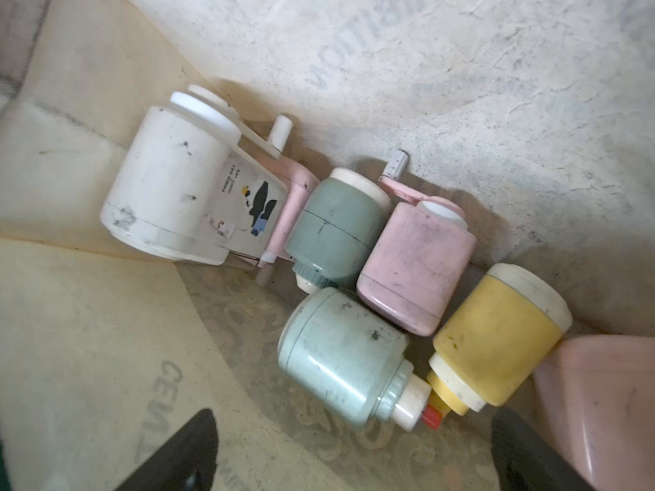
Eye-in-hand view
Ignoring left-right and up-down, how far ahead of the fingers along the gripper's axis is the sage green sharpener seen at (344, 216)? 13.8 centimeters
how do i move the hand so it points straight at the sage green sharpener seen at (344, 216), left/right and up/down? Left by 0.1 centimeters, up by 1.5 centimeters
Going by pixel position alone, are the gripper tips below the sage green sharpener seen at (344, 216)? Yes
